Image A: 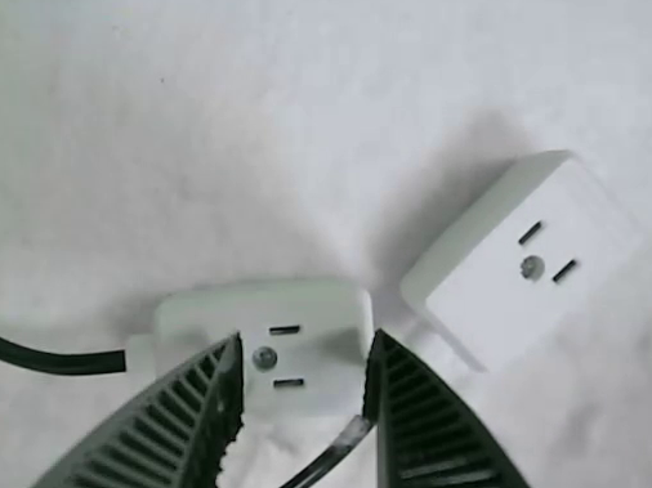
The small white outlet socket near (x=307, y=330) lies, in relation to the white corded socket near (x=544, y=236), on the left side of it in the image.
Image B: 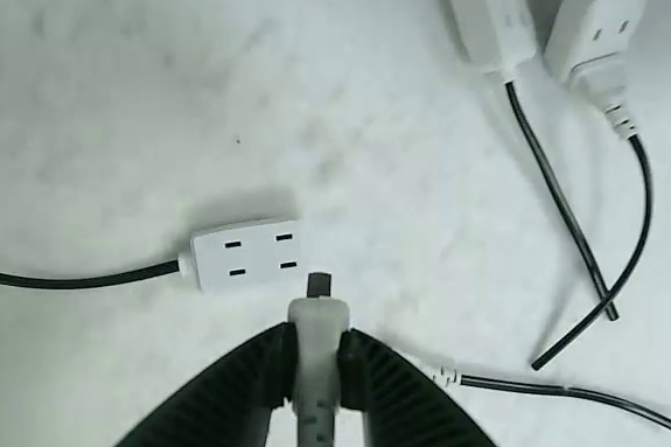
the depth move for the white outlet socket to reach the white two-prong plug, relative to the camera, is closer
